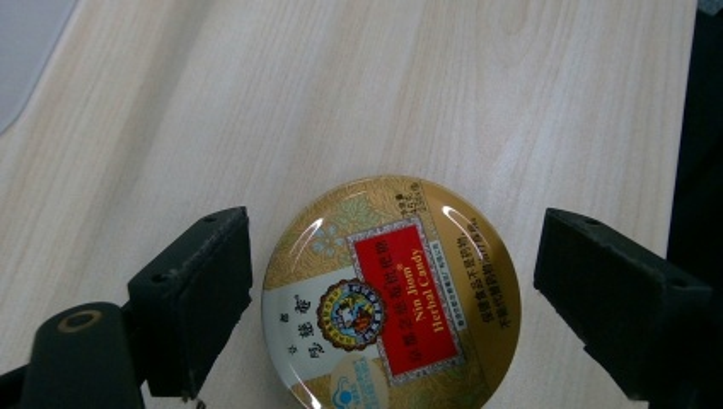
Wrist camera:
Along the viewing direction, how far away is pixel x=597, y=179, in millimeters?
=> 134 millimeters
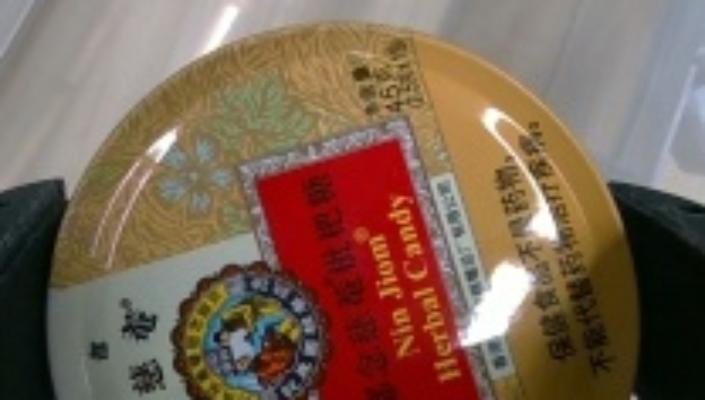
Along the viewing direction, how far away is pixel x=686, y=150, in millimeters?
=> 193 millimeters
